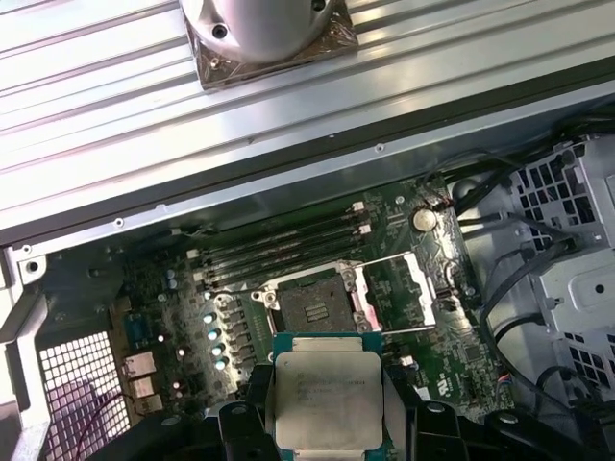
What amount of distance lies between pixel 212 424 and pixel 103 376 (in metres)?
0.22

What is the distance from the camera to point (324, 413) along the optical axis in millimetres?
152

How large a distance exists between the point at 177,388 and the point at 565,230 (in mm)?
342

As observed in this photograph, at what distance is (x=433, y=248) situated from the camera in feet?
1.11

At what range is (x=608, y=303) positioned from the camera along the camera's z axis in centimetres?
25.0

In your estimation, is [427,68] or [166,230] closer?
[166,230]

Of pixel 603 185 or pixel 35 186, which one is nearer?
pixel 603 185

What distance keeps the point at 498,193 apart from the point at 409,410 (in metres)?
0.30

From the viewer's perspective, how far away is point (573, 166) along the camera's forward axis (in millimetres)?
268

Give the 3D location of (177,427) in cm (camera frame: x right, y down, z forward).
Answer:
(-3.4, 5.1, 10.0)

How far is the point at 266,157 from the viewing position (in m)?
0.19

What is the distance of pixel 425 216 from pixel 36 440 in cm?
30.7

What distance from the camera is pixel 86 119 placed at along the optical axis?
0.38 m

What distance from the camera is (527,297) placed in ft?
1.13

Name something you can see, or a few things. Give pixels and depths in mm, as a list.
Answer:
- cpu cover [398, 287]: 335 mm

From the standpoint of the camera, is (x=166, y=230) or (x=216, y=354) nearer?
(x=166, y=230)

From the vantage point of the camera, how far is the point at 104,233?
19.4 cm

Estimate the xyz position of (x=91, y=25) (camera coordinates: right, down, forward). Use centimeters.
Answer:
(-21.7, -21.3, 38.3)
